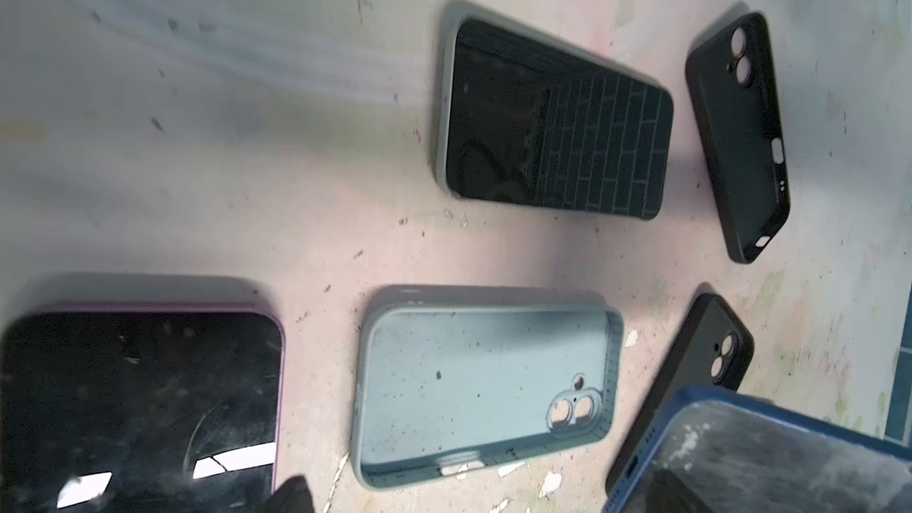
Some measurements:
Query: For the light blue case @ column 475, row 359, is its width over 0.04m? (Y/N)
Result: Y
